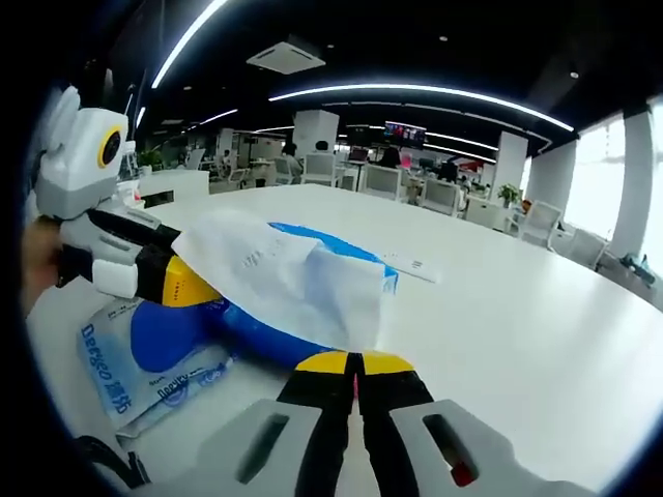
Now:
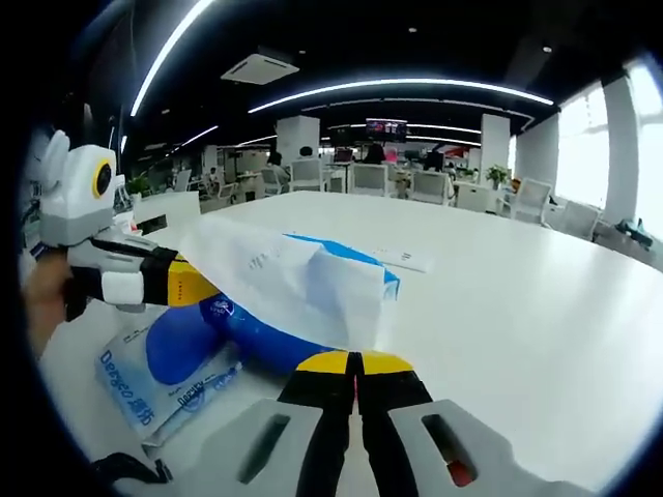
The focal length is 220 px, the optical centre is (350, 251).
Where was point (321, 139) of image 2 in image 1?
[338, 136]
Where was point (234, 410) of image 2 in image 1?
[219, 409]
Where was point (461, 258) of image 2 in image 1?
[470, 273]
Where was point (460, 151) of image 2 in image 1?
[474, 166]
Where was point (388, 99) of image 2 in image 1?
[410, 105]
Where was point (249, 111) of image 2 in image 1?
[269, 99]
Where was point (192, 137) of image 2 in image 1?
[210, 117]
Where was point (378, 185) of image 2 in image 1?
[390, 189]
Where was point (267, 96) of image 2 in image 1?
[290, 86]
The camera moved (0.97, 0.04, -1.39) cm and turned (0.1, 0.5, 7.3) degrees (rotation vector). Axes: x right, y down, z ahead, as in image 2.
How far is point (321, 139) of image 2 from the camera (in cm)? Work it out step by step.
In image 1: (338, 136)
Lens distortion: too large to triangulate
Depth by eye ~ 499.2 cm
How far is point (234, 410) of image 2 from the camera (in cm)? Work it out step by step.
In image 1: (219, 409)
Lens distortion: too large to triangulate
Depth by eye ~ 10.5 cm
